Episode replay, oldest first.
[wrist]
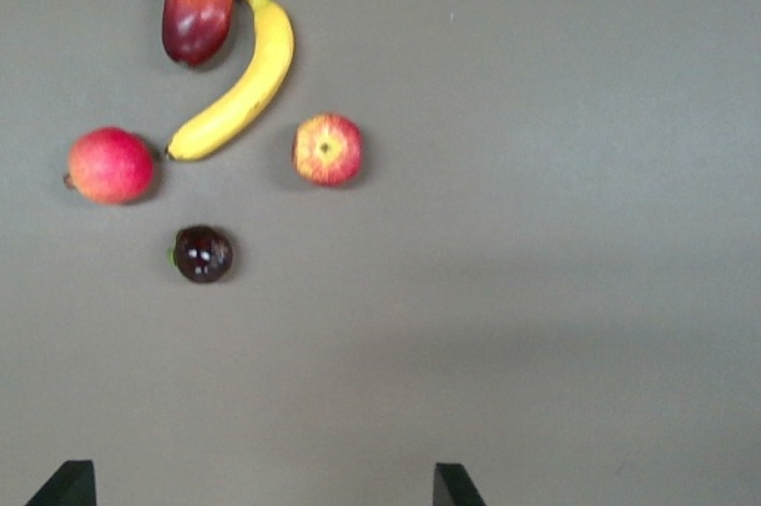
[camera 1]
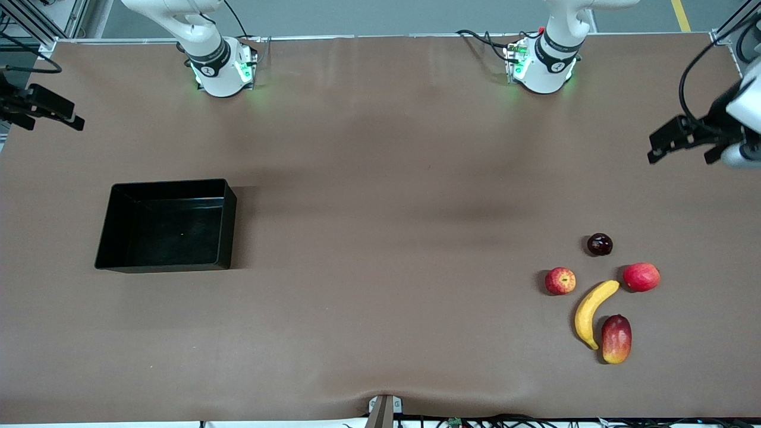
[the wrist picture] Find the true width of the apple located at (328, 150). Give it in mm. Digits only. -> 66
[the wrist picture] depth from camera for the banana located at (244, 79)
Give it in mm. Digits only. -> 558
